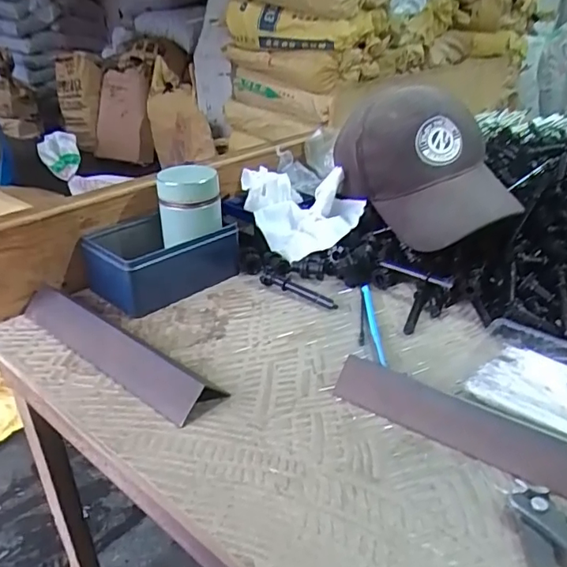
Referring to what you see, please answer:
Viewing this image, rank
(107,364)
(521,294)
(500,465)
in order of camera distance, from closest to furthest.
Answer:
(500,465)
(107,364)
(521,294)

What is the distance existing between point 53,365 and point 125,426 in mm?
114

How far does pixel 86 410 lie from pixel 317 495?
0.194 m

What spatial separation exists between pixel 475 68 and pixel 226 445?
1.035 metres

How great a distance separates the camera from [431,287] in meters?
0.555

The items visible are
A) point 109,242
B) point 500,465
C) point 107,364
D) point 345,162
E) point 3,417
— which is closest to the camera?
point 500,465

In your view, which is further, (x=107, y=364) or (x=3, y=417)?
(x=3, y=417)

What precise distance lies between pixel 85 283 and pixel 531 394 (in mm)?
462

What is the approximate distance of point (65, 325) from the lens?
0.506 metres

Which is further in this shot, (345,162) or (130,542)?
(130,542)

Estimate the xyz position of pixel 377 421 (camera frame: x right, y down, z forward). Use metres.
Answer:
(0.071, 0.104, 0.406)

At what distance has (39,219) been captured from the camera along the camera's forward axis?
1.746 feet

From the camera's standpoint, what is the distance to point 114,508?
132.3cm

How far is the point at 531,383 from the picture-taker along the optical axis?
17.26 inches

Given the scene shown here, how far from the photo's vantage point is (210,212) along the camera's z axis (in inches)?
22.63

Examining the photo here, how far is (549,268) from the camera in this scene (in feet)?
1.780

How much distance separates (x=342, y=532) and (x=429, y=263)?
1.126 feet

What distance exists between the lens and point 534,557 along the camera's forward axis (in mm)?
306

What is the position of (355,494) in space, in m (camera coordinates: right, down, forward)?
(0.046, 0.136, 0.345)

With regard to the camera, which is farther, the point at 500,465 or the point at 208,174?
the point at 208,174

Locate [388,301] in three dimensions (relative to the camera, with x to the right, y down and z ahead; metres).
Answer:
(0.112, 0.019, 0.571)

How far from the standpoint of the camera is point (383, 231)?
64.2 centimetres

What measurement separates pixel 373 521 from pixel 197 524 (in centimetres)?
10.8
